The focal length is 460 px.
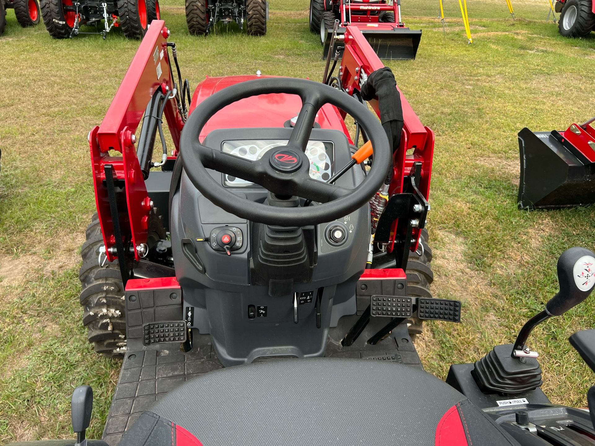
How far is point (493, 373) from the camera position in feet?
5.63

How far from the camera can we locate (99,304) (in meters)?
2.11

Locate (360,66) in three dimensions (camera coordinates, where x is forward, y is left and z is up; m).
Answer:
(2.73, -0.38, 0.93)

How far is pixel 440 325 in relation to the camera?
265cm

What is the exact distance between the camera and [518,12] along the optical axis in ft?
47.1

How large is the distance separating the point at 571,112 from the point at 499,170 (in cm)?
235

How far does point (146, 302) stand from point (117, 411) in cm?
43

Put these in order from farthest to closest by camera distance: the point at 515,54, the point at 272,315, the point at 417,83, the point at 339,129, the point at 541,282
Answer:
the point at 515,54
the point at 417,83
the point at 541,282
the point at 339,129
the point at 272,315

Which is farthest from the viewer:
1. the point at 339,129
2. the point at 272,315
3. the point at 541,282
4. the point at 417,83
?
the point at 417,83

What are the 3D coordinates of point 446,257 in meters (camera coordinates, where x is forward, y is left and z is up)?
(3.19, -1.04, -0.24)

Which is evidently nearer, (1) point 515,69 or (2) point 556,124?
(2) point 556,124

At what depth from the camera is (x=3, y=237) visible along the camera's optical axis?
319 cm

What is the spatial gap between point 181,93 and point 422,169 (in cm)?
219

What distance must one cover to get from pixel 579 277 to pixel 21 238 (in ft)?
10.9

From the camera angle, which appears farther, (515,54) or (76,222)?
(515,54)

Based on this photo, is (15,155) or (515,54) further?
(515,54)

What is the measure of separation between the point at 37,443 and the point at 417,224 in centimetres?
160

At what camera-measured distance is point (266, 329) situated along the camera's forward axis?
5.96ft

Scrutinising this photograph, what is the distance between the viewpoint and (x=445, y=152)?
460 cm

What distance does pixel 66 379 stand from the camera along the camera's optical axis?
224 centimetres

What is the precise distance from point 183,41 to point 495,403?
8137 millimetres

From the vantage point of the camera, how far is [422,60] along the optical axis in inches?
310

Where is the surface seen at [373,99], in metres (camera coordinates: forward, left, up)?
(2.52, -0.42, 0.68)
